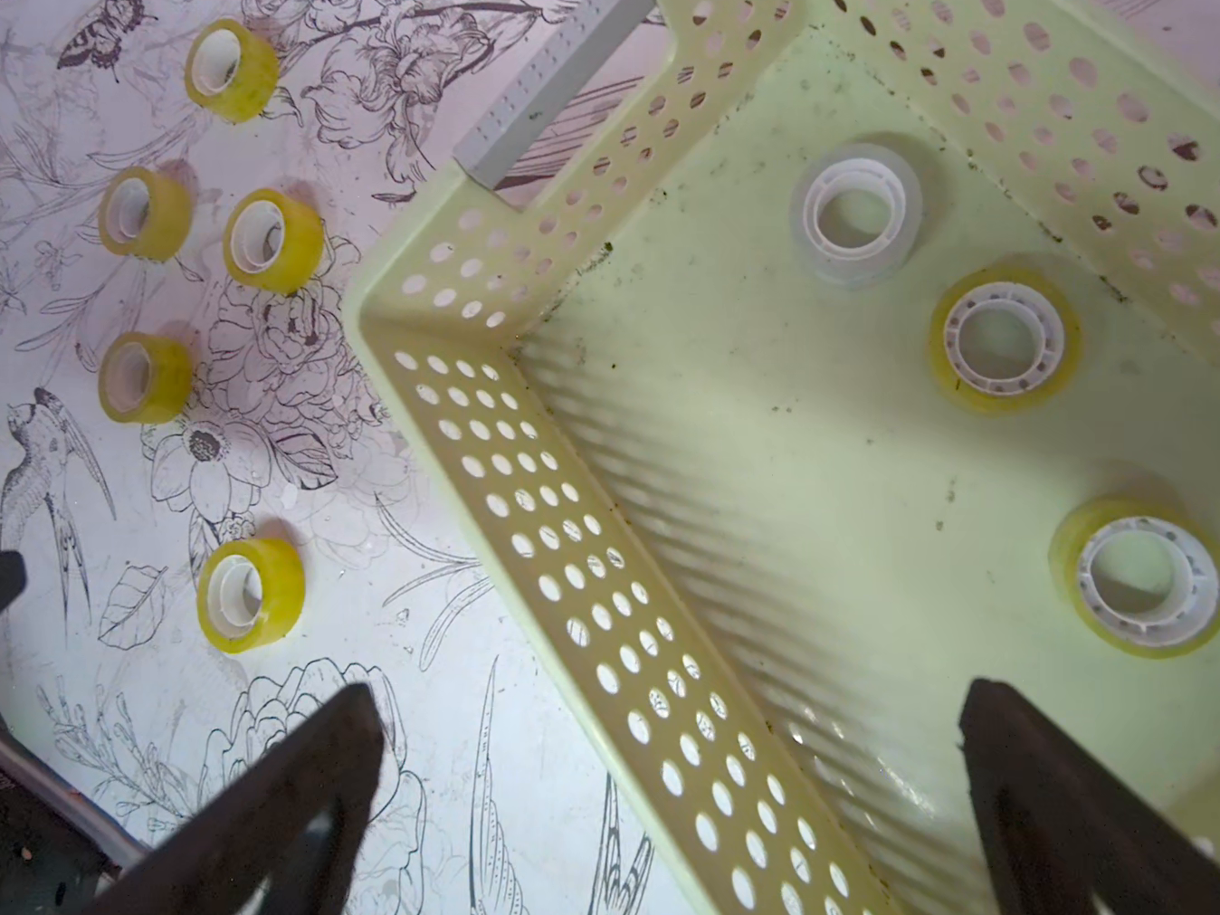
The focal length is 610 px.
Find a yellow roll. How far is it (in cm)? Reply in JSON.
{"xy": [252, 575], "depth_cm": 31.0}
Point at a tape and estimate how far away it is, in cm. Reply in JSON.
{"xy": [276, 235], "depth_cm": 33.4}
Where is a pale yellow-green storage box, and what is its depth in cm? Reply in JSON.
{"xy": [758, 533], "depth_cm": 23.6}
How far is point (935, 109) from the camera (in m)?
0.227
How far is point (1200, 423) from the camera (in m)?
0.198
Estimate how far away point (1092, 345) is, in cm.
21.0
